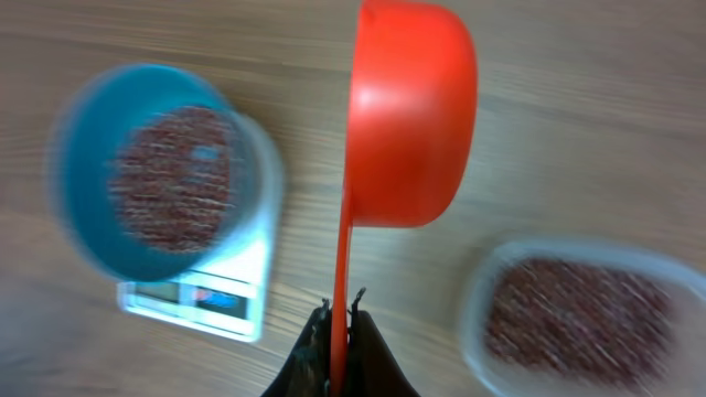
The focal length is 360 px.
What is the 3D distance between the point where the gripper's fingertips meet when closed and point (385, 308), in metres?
0.251

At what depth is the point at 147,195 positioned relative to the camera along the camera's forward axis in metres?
0.323

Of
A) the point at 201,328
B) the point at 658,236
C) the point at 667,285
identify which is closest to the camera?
the point at 667,285

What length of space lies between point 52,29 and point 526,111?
52.7cm

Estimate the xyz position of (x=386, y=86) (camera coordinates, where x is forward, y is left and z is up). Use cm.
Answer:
(7.3, -0.7, 2.3)

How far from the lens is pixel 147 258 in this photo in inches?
11.89

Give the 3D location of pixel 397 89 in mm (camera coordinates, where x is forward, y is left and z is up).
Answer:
(73, -10, 22)

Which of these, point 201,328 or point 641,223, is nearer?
point 641,223

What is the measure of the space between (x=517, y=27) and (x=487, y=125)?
0.090 m

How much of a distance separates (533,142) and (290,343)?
0.963 feet

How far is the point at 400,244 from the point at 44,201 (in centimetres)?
41.4

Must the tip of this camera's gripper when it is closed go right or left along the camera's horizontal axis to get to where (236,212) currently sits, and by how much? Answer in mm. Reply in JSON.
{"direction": "left", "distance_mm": 82}

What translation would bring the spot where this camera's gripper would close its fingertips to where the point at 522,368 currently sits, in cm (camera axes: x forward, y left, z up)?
(17.4, -13.1, -9.6)

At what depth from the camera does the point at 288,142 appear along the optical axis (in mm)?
355

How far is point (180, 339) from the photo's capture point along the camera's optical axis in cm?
37.7

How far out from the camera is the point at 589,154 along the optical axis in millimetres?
301

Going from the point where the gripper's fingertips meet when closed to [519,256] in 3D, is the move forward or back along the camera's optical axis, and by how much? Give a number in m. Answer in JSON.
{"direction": "forward", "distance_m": 0.163}

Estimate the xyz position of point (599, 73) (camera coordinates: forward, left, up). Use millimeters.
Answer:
(300, -211, 105)

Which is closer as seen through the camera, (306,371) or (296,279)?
(306,371)

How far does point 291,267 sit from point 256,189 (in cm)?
9.5

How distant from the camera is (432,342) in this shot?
12.80 inches

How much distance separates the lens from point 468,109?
77 mm

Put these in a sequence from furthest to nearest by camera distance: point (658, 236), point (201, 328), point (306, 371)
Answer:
point (201, 328) > point (658, 236) > point (306, 371)

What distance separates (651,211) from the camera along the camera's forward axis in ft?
0.956

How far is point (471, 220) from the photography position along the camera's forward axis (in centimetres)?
32.0

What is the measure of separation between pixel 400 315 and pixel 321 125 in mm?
196
